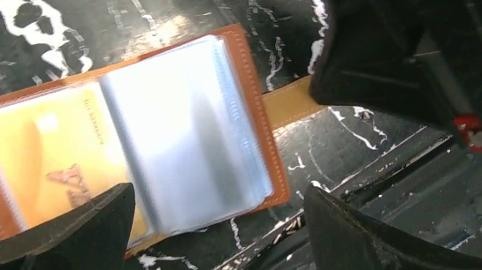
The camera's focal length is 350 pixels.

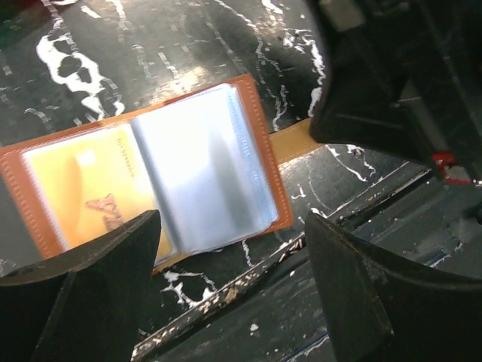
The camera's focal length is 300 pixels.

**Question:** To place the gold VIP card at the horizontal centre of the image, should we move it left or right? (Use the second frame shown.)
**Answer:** right

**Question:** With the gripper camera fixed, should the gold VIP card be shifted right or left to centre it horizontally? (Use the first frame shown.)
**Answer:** right

